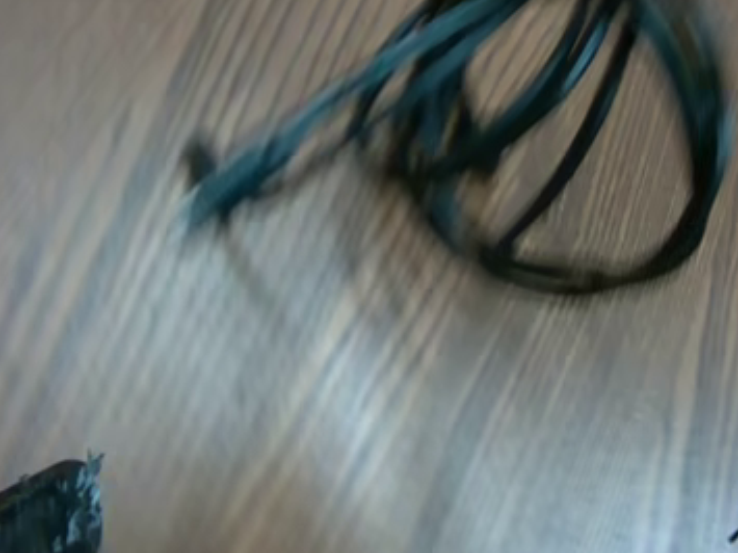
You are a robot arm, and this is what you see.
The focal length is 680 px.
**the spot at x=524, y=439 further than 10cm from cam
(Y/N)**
Y

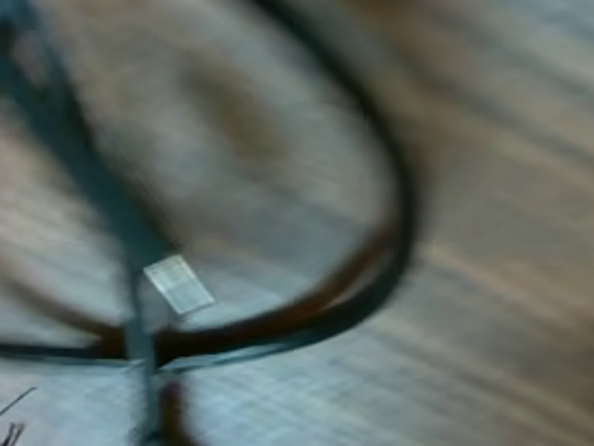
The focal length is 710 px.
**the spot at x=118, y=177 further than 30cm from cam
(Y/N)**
N

